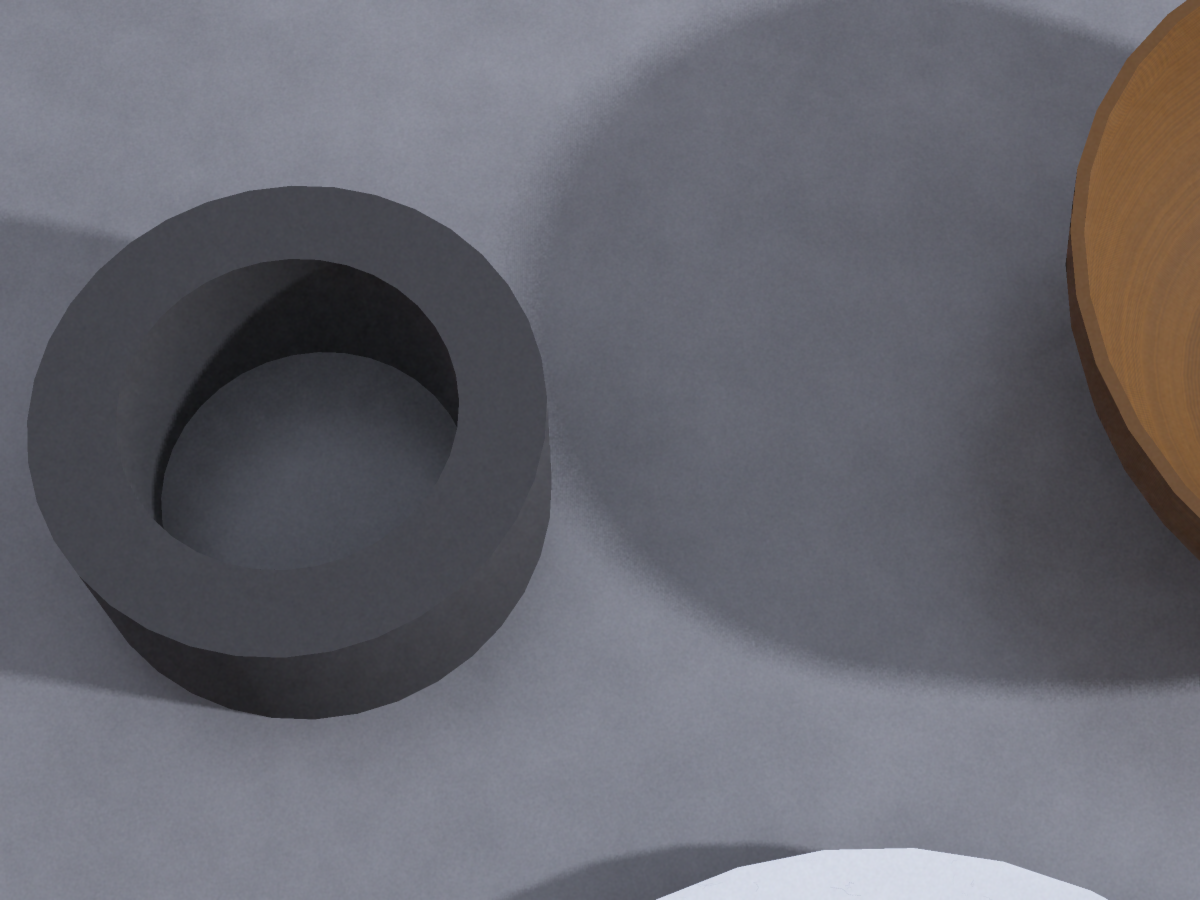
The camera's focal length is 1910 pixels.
Prompt: Can you tell how far pixel (162, 694) is from the camera? Reply in plain English.
Response: Measured from the camera, pixel (162, 694) is 44.7 centimetres away.

Prompt: From the viewpoint of this shot, is pixel (413, 218) under 90 centimetres away? Reply YES or NO.
Response: YES

Prompt: Could you estimate how far pixel (663, 229) is from the camera? Reply in plain English.
Response: In this image, the depth of pixel (663, 229) is roughly 49.8 centimetres.

Prompt: Pixel (217, 268): more than 99 centimetres from the lens or not? Reply YES or NO.
Response: NO

Prompt: depth of pixel (170, 394)
Reply in plain English.
Response: The z-distance from the camera to pixel (170, 394) is 45.8 centimetres.

Prompt: Give me the depth of pixel (516, 286). Reply in plain English.
Response: The range from the camera to pixel (516, 286) is 49.1 centimetres.

Prompt: Any idea how far pixel (1127, 287) is from pixel (413, 218)? Reply in plain English.
Response: Measured in 3D, the distance from pixel (1127, 287) to pixel (413, 218) is 17.3 centimetres.

